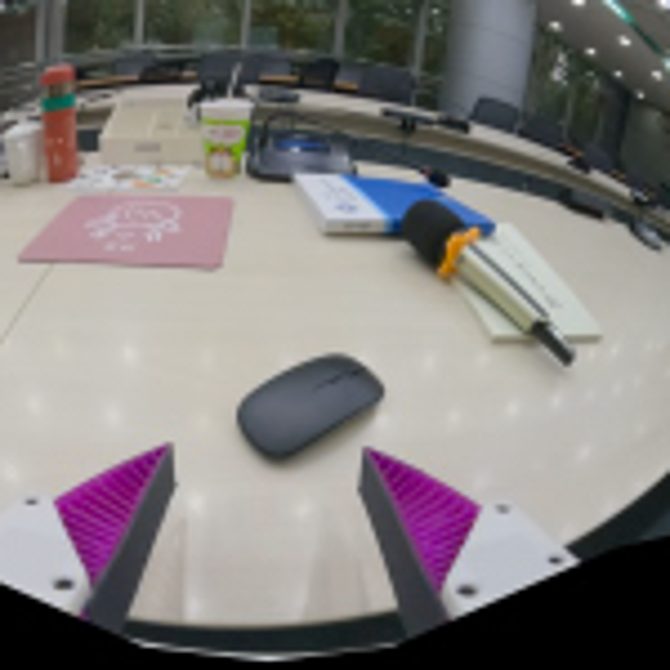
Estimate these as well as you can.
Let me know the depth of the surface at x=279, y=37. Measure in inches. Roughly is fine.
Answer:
156in.
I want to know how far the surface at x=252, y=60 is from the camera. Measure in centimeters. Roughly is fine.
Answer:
225cm.
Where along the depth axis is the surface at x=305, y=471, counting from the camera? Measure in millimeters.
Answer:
241mm.
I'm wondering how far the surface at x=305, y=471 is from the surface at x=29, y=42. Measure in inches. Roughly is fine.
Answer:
226in.
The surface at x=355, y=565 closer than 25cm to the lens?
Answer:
Yes.
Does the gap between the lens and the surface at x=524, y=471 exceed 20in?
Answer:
No.
